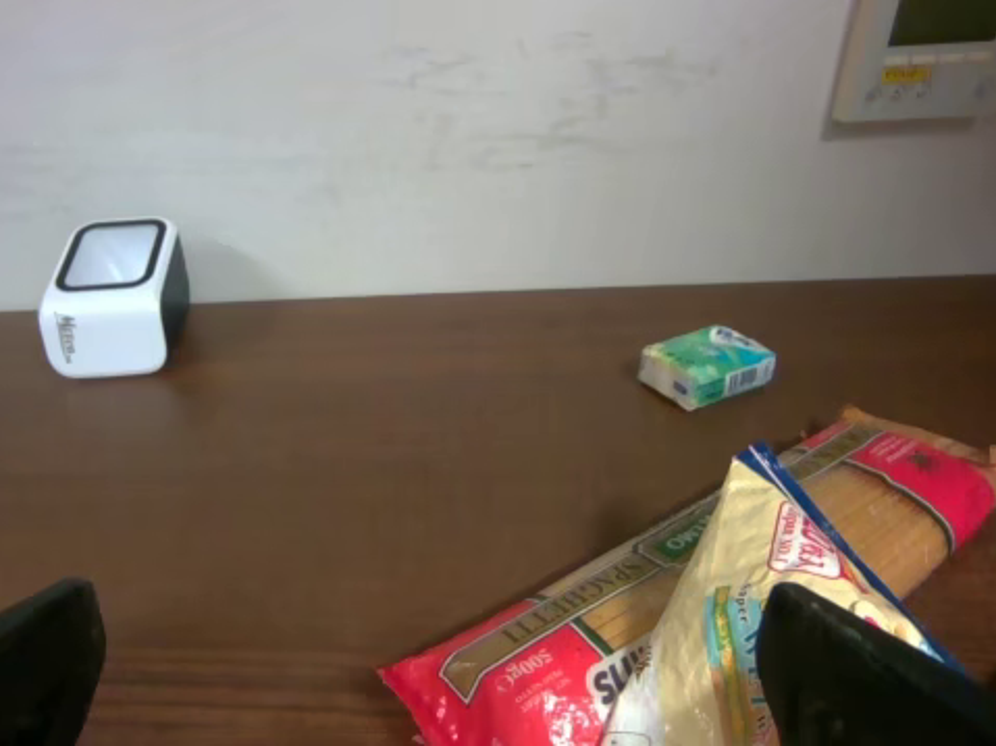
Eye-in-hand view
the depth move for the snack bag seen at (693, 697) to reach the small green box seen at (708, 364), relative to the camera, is farther
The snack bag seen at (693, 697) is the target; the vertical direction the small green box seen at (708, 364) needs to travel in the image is down.
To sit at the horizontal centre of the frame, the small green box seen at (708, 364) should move left.
